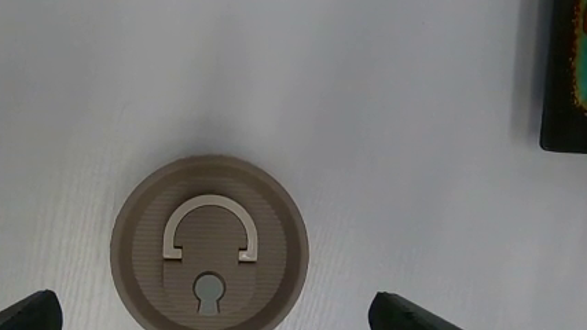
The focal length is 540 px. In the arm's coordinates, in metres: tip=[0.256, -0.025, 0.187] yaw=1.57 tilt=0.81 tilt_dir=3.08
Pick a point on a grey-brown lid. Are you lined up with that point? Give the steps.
Grey-brown lid: pixel (211, 230)
Spot straight below the gripper: (202, 255)
Gap right in the picture ≈ 0.004 m
Gap up in the picture ≈ 0.014 m
Picture right, in the arm's axes = (cos(yaw), sin(yaw)) = (cos(1.57), sin(1.57)) = (0.001, 1.000)
Picture up, in the arm's axes = (-sin(yaw), cos(yaw)) = (-1.000, 0.001)
Move = gap right * picture right + gap up * picture up = 0.004 * (0.001, 1.000) + 0.014 * (-1.000, 0.001) = (-0.014, 0.004) m
New position = tip + move = (0.256, -0.025) + (-0.014, 0.004) = (0.242, -0.021) m
Distance to move = sqrt((-0.014)^2 + 0.004^2) = 0.015 m
Lined up (within 0.02 m)? 0.015 < 0.02, so yes
